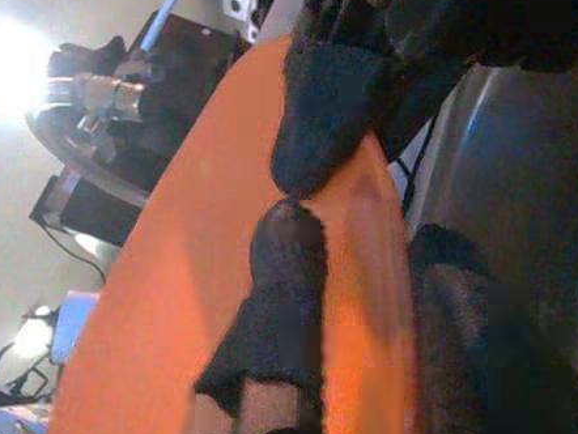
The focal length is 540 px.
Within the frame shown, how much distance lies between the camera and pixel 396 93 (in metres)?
0.12

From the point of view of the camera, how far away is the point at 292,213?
3.80 inches

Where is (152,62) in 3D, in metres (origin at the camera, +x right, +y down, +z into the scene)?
(-0.083, -0.095, 0.329)

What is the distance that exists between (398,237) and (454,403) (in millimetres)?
43

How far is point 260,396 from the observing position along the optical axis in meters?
0.06

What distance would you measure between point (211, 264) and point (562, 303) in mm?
378

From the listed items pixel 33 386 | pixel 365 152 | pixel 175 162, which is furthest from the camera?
pixel 33 386

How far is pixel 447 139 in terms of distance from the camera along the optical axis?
52.7 centimetres

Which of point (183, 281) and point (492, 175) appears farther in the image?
point (492, 175)

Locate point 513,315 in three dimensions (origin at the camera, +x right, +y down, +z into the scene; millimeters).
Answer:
(30, 13, 69)

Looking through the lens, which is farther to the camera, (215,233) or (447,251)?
(215,233)

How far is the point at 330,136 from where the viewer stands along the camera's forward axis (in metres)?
0.12

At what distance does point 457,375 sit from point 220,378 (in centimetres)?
3.0

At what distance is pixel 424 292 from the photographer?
8.3cm

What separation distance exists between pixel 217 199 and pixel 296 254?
11.9 cm

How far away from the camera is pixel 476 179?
48.2 centimetres

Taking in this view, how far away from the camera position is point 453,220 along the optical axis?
0.47 m

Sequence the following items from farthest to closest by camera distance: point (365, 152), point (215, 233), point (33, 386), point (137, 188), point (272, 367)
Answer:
point (33, 386)
point (137, 188)
point (215, 233)
point (365, 152)
point (272, 367)

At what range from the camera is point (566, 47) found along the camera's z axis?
0.294 ft

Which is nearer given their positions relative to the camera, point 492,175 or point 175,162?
point 175,162

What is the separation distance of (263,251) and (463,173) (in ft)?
1.43

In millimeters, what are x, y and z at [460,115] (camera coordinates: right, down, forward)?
(172, -100, 516)

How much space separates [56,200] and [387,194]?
0.66 meters
